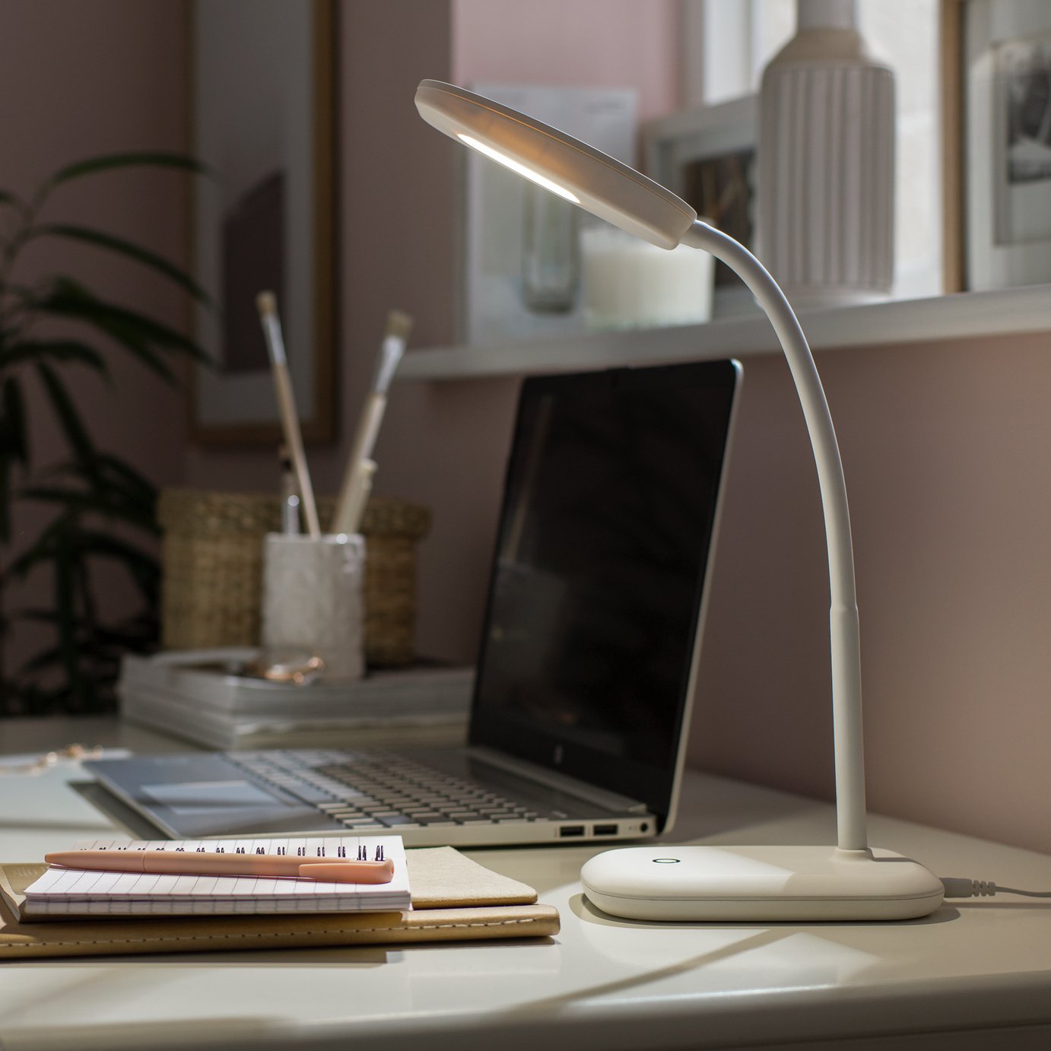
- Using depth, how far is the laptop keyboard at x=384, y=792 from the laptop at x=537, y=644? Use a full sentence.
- In the real scene, the laptop keyboard at x=384, y=792 and the laptop at x=537, y=644 are separated by 15.6 cm, point to point.
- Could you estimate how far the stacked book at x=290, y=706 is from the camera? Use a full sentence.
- Seen from the camera, the stacked book at x=290, y=706 lies at a depth of 134.3 cm.
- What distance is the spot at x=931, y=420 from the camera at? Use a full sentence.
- The estimated depth of the spot at x=931, y=420 from the camera is 115.7 cm.
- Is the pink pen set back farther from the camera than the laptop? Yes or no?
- no
